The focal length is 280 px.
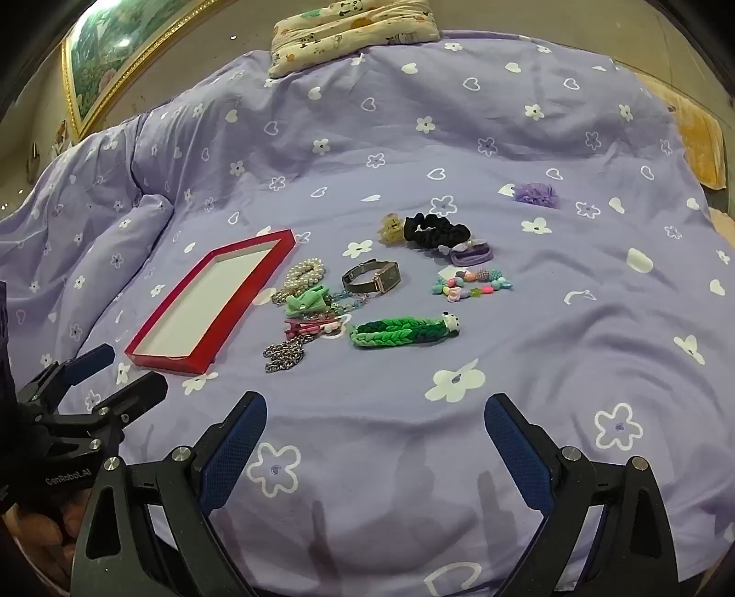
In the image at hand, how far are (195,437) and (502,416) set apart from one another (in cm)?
23.2

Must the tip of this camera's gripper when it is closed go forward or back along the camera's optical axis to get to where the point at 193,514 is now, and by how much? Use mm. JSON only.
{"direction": "back", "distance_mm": 86}

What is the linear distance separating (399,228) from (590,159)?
18.14 inches

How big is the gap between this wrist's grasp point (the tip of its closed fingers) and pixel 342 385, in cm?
9.1

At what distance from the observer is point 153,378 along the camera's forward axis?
0.123 meters

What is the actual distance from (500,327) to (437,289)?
0.266 ft

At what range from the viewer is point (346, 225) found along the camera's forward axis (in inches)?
17.32

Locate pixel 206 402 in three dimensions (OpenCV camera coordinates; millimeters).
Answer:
(-150, 79, 215)

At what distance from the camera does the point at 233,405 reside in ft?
0.689

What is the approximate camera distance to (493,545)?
10.6cm

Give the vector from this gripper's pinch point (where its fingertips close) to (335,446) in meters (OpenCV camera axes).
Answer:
(-0.026, 0.050, 0.042)

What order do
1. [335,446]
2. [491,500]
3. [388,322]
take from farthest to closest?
[388,322]
[335,446]
[491,500]

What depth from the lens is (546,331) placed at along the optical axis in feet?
0.601

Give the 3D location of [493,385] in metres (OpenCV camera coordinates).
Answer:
(0.076, 0.045, 0.166)

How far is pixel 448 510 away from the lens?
5.05 inches

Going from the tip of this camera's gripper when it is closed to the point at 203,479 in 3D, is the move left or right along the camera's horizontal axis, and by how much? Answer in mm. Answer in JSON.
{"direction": "left", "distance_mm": 49}

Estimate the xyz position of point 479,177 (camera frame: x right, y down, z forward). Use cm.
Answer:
(19.6, -25.7, 45.5)

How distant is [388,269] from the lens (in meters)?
0.299

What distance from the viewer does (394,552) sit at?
11.7 centimetres

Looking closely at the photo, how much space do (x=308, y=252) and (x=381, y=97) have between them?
428 millimetres

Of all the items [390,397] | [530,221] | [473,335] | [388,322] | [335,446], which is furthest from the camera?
[530,221]

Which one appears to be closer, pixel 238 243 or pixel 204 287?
pixel 204 287

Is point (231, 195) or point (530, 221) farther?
point (231, 195)

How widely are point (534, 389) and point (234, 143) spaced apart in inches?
31.45

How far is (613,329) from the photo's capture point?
0.171m

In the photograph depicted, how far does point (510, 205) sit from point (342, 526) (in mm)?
415

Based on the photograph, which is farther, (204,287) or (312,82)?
(312,82)
